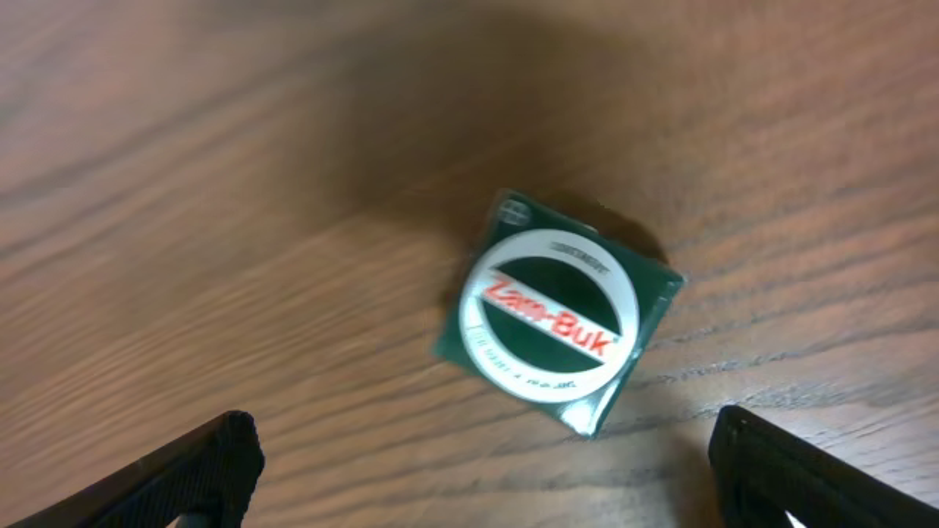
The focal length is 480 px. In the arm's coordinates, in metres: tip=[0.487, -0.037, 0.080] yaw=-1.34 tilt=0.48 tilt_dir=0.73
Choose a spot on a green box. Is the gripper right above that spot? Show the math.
Green box: pixel (555, 314)
Going straight down, the gripper lands at: (515, 362)
Gap right in the picture ≈ 0.013 m
Gap up in the picture ≈ 0.016 m
Picture right, in the arm's axes = (cos(yaw), sin(yaw)) = (cos(-1.34), sin(-1.34)) = (0.229, -0.973)
Picture up, in the arm's axes = (-sin(yaw), cos(yaw)) = (0.973, 0.229)
Move = gap right × picture right + gap up × picture up = 0.013 × (0.229, -0.973) + 0.016 × (0.973, 0.229) = (0.019, -0.009) m
New position = tip + move = (0.487, -0.037) + (0.019, -0.009) = (0.506, -0.046) m
Length of the move = √(0.019² + (-0.009)²) = 0.021 m
Lined up (within 0.02 m)? 0.021 ≥ 0.02, so no
